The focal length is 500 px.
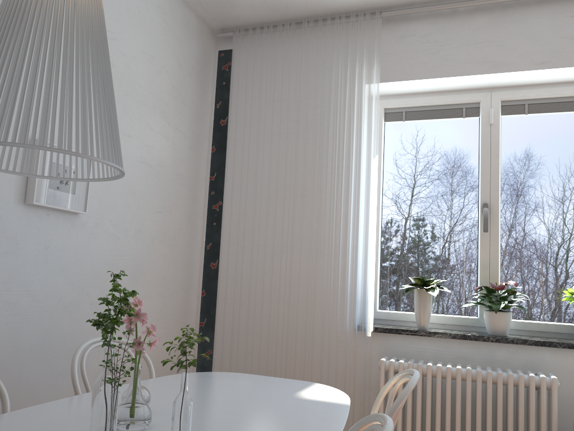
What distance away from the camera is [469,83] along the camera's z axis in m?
3.08

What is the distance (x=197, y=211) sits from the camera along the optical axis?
3369 millimetres

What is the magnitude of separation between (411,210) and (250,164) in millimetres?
1090

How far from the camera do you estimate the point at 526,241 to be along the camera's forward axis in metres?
2.98

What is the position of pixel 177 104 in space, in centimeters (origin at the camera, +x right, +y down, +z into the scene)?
(-69, -75, 312)

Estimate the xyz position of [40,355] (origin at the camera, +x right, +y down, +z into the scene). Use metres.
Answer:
(-1.06, 0.56, 2.13)

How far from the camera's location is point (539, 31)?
286 centimetres

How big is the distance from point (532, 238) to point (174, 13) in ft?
8.44

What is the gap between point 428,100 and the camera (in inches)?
127

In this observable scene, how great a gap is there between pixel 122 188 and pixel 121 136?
0.90 ft

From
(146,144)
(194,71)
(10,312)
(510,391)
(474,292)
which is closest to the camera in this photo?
(10,312)

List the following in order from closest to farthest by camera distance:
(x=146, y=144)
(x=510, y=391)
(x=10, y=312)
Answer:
(x=10, y=312) < (x=510, y=391) < (x=146, y=144)

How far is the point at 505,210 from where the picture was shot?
3.04 m

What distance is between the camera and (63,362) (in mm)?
2252

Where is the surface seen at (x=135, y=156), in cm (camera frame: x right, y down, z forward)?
(-83, -37, 273)

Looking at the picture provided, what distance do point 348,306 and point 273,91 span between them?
1.47 meters

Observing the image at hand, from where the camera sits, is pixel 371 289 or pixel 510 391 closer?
pixel 510 391

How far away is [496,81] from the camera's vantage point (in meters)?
3.02

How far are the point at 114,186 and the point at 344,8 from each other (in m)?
1.81

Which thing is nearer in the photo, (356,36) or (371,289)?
(371,289)

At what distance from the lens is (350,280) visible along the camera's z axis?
2.96 m

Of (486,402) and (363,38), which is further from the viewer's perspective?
(363,38)

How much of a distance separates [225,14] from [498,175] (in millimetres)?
2038
